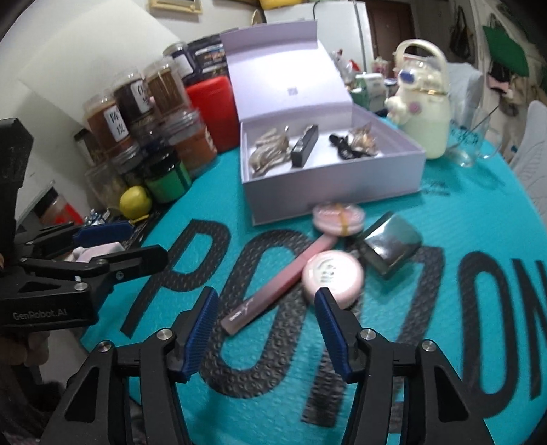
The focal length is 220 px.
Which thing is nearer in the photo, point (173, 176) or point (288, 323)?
point (288, 323)

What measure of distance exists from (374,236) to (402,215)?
8.3 cm

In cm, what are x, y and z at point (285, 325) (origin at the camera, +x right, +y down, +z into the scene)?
(1.0, 8.1, 15.9)

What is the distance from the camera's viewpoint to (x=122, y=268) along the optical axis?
97 millimetres

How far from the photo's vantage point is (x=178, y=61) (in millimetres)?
327

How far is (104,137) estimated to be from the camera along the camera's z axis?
0.257 meters

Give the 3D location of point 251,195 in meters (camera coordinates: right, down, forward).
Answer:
(-0.022, -0.027, 0.222)

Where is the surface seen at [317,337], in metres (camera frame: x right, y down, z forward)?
(0.034, 0.087, 0.147)

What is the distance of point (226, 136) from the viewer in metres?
0.400

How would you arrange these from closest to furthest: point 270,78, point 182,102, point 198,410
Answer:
point 198,410
point 182,102
point 270,78

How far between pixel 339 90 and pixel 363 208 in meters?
0.277

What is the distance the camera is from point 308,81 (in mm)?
366

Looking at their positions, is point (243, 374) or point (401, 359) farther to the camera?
point (243, 374)

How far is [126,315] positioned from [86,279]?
0.478 feet

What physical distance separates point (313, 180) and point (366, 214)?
72mm

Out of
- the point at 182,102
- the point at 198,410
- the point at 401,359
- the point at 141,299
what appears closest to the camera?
the point at 401,359

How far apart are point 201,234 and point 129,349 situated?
0.199 meters

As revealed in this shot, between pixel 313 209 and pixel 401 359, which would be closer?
pixel 401 359

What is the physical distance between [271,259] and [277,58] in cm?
42.5

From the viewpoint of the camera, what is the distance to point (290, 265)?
0.186 metres

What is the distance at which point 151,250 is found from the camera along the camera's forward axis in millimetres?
119

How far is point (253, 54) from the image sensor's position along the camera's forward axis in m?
0.380

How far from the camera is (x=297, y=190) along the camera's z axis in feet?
0.732
